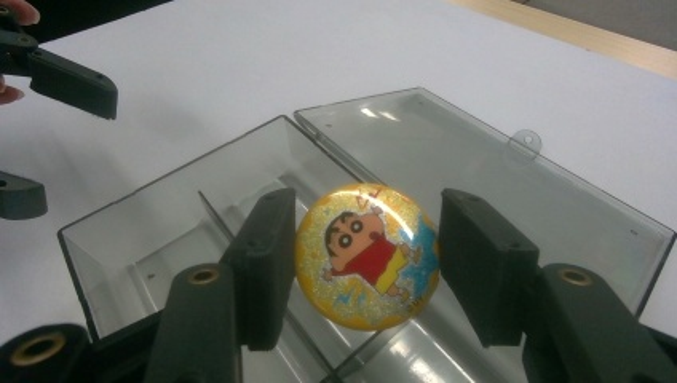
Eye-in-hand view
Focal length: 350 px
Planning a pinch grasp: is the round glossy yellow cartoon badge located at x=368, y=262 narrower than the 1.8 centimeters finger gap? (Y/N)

N

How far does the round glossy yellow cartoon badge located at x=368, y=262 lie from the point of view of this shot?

0.086 meters

